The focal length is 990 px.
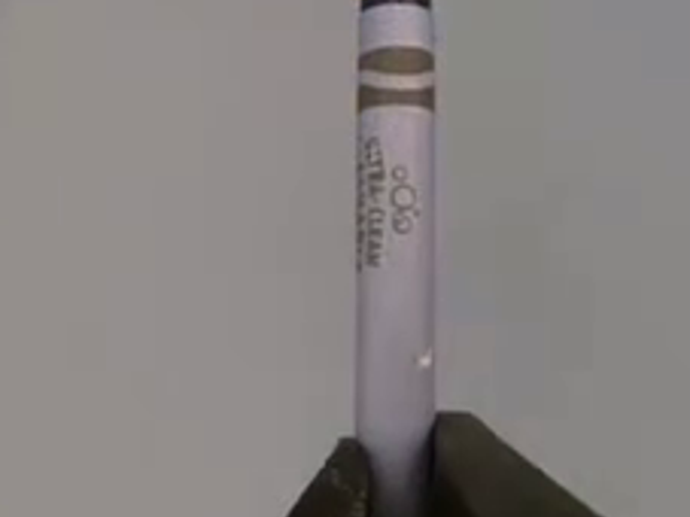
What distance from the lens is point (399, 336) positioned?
3.81 inches

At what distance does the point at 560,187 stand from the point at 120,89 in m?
0.09

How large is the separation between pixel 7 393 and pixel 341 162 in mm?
84

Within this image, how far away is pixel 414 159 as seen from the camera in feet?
0.32

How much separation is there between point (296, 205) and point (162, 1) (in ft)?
0.16

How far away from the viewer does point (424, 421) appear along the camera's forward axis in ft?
0.32

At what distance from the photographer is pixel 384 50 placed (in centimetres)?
9.6

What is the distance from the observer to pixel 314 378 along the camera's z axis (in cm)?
19.6

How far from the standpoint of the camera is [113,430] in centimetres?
19.9

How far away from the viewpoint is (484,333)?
0.19m

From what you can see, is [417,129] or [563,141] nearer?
[417,129]

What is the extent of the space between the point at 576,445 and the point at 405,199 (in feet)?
0.38

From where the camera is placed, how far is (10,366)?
0.20 m

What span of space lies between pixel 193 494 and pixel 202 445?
0.01 m

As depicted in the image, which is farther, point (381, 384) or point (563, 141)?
point (563, 141)

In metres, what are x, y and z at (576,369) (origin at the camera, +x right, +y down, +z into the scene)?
(0.044, 0.022, 0.194)

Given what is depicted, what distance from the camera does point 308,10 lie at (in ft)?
0.63

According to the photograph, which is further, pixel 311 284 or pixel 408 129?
pixel 311 284

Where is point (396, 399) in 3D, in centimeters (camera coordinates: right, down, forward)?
(0.5, 1.4, 9.6)

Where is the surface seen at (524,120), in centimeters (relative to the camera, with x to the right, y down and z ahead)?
(3.3, -2.6, 19.1)

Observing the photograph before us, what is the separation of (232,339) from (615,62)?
0.296 feet
